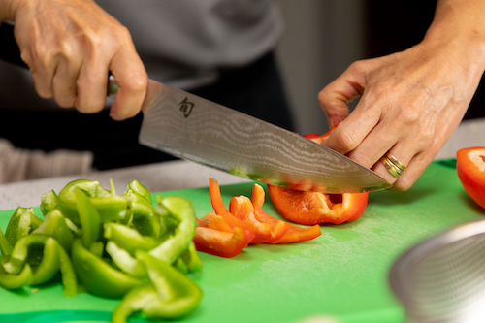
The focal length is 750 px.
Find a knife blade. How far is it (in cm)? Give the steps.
Position in the image: (246, 145)
Opposite edges: (113, 86), (388, 187)
Size in the image = √((388 - 113)² + (187 - 86)²) = 293 px
Real size ≈ 22.2 cm
Distance from the camera = focal length × real size / size in the image = 750 × 22.2 / 293 = 56.8 cm
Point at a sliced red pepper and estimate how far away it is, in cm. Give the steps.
Position in the image: (317, 201)
Opposite edges: (269, 192), (365, 209)
Size in the image = √((365 - 269)² + (209 - 192)²) = 97 px
Real size ≈ 7.0 cm
Distance from the camera = focal length × real size / size in the image = 750 × 7.0 / 97 = 54.1 cm
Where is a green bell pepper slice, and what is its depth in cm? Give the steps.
Position in the image: (100, 274)
Opposite edges: (71, 253), (126, 292)
Size in the image = √((126 - 71)² + (292 - 253)²) = 67 px
Real size ≈ 4.0 cm
Distance from the camera = focal length × real size / size in the image = 750 × 4.0 / 67 = 44.8 cm
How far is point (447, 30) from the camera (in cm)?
58.0
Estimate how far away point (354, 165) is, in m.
0.534
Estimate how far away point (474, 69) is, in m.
0.571
